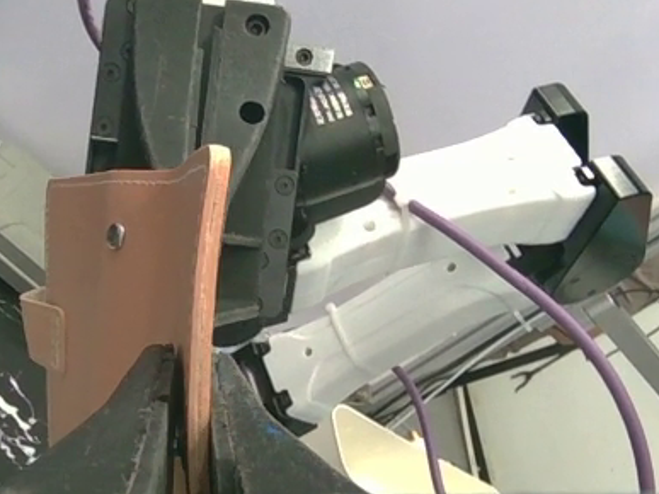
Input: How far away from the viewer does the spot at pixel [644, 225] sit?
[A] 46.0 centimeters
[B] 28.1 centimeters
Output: [A] 46.0 centimeters
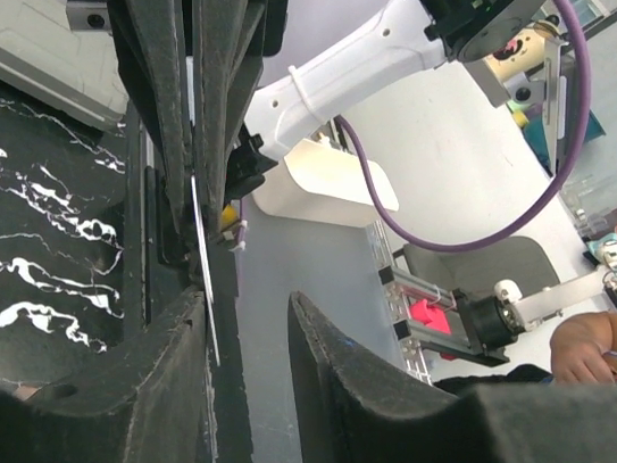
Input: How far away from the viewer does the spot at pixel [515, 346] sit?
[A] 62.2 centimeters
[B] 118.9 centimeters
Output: [B] 118.9 centimeters
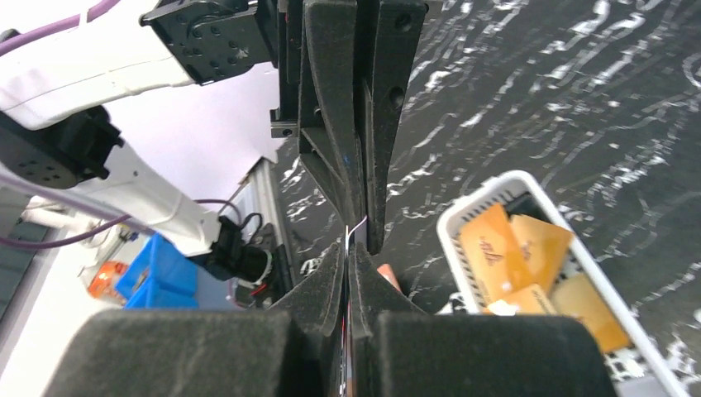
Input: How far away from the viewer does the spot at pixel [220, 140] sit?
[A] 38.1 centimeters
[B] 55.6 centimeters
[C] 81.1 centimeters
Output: [C] 81.1 centimeters
